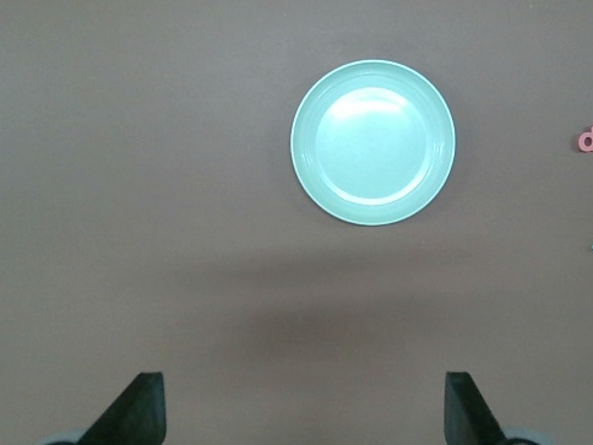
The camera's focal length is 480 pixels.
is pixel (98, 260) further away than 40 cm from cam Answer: Yep.
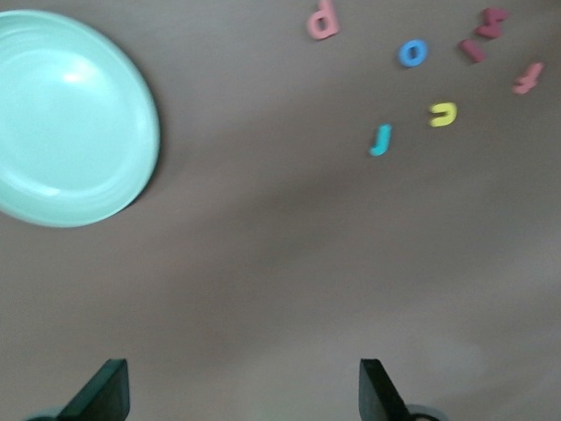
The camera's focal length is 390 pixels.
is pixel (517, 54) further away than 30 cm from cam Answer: Yep.
